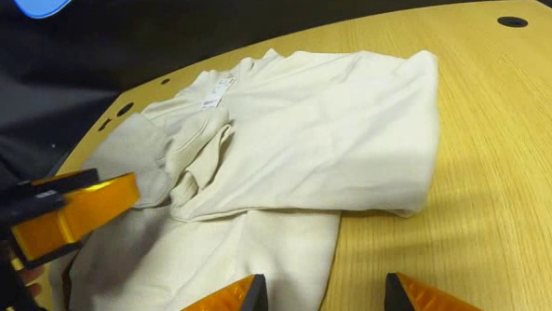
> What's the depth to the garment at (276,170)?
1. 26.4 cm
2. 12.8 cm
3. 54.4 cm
1
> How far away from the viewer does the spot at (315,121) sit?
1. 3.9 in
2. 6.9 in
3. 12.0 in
3
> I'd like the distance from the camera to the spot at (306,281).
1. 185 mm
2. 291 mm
1
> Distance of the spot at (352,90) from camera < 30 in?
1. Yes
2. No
1
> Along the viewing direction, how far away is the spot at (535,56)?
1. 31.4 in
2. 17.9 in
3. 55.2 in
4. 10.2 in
4
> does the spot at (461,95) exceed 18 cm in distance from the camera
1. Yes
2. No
1
